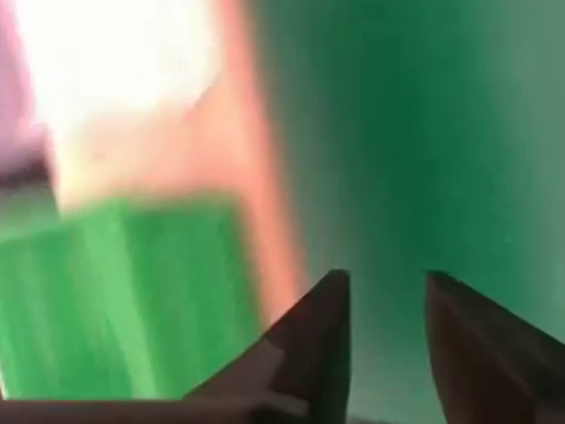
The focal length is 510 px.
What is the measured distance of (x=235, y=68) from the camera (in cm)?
22.6

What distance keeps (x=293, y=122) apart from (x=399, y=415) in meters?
0.24

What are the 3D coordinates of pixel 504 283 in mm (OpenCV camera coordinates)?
(139, 45, 309)

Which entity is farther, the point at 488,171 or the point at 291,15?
the point at 291,15

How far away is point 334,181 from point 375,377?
15.6 centimetres

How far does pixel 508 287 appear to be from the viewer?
30.8 centimetres

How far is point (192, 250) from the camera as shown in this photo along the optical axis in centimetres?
21.8

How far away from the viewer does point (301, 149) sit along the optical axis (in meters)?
0.40

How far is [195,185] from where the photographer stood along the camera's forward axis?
0.25m

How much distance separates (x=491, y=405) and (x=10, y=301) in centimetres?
28.1

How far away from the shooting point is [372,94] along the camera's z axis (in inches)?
13.78

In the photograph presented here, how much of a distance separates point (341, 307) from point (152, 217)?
0.14 m

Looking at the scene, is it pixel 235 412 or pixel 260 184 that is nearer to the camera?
pixel 235 412

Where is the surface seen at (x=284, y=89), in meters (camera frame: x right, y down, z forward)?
(0.002, -0.096, 0.405)

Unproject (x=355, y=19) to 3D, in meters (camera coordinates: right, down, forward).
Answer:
(0.050, -0.132, 0.347)

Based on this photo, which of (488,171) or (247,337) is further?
(488,171)

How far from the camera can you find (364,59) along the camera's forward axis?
34.9cm

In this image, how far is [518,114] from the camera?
0.933ft

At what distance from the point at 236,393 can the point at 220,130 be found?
18.3cm

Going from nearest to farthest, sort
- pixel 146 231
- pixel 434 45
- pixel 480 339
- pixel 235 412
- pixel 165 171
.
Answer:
1. pixel 235 412
2. pixel 480 339
3. pixel 146 231
4. pixel 165 171
5. pixel 434 45

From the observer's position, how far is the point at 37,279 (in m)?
0.29

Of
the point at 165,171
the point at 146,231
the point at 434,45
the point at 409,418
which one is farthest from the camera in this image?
the point at 409,418

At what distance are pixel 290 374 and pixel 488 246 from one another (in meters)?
0.28
